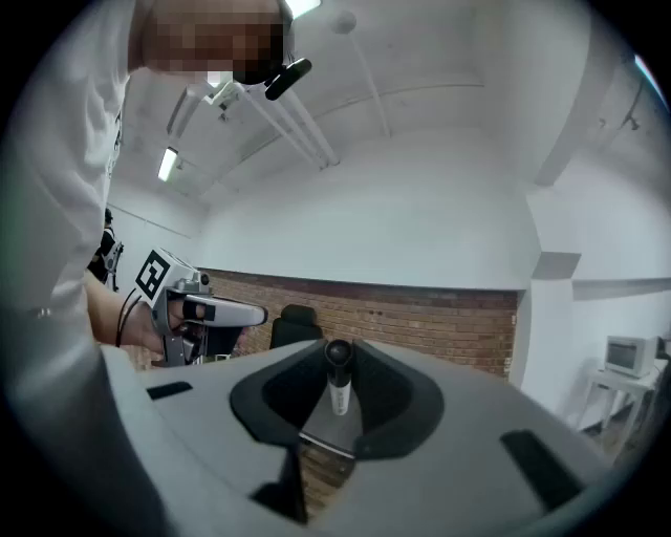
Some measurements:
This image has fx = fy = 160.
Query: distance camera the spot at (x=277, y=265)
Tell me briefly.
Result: Looks like 1.7m.
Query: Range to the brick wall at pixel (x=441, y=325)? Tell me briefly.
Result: 1.0m, roughly.
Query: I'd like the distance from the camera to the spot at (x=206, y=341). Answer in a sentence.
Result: I'd estimate 0.2m.
